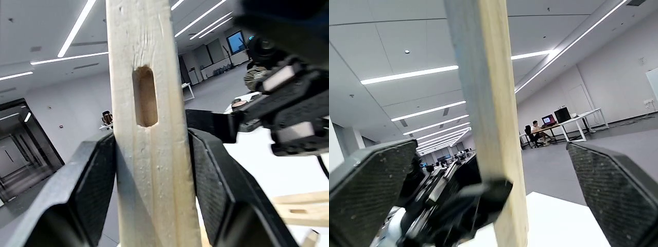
Question: Between the spot at pixel (172,120) and the spot at pixel (147,204), what's the distance in inches? Roughly is fine.
Answer: Somewhere around 2 inches.

Question: Quick one: depth of the spot at pixel (131,101) in inches? Roughly is fine.
Answer: Depth: 3 inches.

Question: Compute the depth of the slotted leg at (149,169) in camera coordinates. (in inches) Roughly is fine.
Answer: 3 inches, roughly.

Question: Judge whether the spot at pixel (174,59) lies more than 1.5 inches away from the camera. Answer yes or no.
Answer: yes

Question: Depth estimate for the spot at pixel (108,169), please. (in inches) Roughly is fine.
Answer: Estimated at 3 inches.

Question: how far away is the spot at pixel (152,56) from the camera in this shot
(in inches) Roughly is fine.
Answer: Approximately 3 inches.

Question: Work out how far the slotted leg at (149,169) is from the spot at pixel (313,44). (in inches) Roughly is fine.
Answer: Around 4 inches, point to point.

